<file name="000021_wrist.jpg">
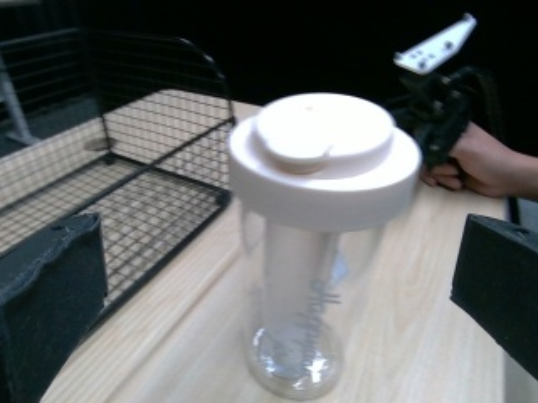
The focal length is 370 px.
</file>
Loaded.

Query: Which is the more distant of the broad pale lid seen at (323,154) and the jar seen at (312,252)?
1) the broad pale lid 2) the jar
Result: 2
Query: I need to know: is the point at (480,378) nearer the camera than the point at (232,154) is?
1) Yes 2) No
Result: 2
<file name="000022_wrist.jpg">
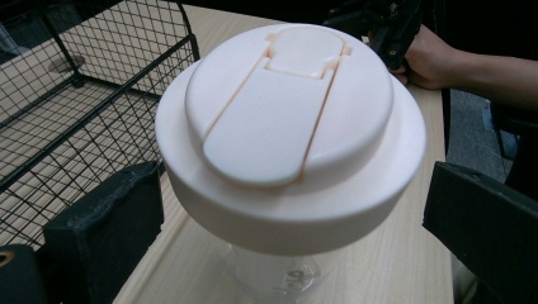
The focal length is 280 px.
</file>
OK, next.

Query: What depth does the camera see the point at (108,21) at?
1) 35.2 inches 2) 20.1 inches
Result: 2
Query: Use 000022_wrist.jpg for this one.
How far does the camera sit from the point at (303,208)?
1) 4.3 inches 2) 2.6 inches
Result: 2
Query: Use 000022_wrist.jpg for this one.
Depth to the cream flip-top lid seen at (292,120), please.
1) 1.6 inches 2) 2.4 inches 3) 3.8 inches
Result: 2
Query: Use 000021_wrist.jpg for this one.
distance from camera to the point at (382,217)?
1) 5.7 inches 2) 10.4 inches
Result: 1
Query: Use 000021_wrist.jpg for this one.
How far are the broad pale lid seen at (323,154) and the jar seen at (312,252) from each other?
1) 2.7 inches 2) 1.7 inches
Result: 2
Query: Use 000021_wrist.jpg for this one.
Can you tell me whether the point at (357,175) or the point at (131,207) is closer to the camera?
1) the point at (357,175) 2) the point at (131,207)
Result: 1
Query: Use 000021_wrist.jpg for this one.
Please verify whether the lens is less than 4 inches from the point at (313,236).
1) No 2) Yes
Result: 1
